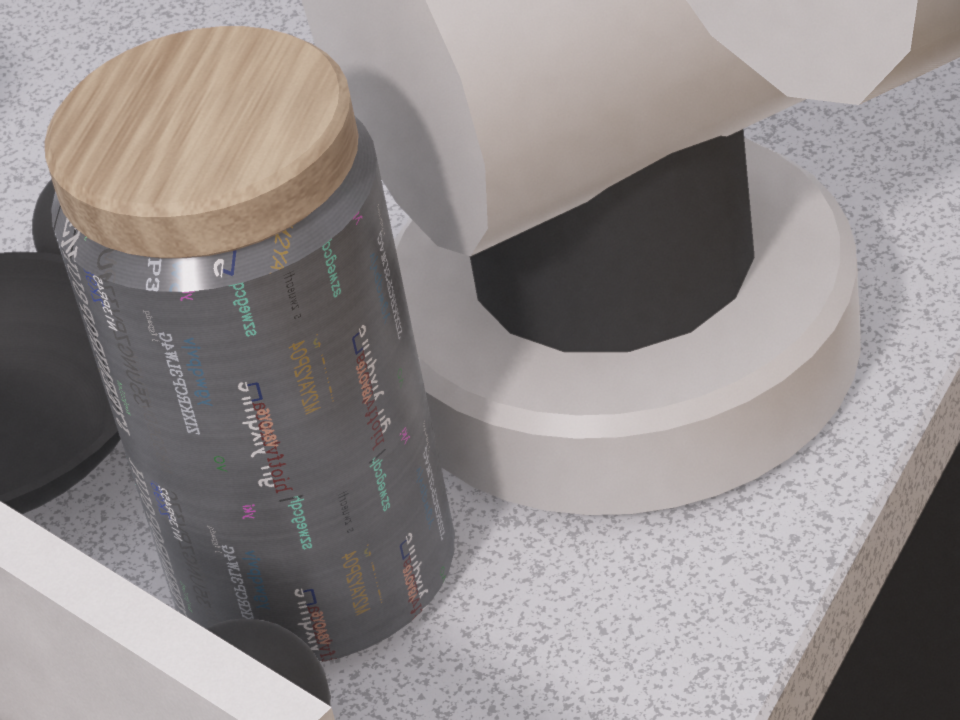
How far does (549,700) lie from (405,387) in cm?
8.4

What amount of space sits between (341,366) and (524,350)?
0.093 m

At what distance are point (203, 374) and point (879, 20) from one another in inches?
9.32

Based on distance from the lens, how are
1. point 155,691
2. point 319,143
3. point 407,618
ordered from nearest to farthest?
point 155,691, point 319,143, point 407,618

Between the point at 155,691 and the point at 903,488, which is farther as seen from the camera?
the point at 903,488

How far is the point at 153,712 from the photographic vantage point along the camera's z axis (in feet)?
1.601

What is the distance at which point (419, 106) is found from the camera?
1.941 ft

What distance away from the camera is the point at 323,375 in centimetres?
56.7

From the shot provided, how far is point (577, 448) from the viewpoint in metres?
0.634

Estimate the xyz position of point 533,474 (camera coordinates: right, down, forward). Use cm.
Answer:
(1.3, 2.9, 64.5)

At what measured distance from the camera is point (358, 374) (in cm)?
57.5

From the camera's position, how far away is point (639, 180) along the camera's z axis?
613 millimetres

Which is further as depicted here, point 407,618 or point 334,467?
point 407,618

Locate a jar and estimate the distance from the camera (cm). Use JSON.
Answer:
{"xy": [253, 333], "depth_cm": 55.2}

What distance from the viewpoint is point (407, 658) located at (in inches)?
24.70

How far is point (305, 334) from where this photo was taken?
55.8cm

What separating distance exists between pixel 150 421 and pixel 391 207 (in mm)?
198

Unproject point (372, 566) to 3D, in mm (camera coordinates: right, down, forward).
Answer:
(-25, 49, 609)
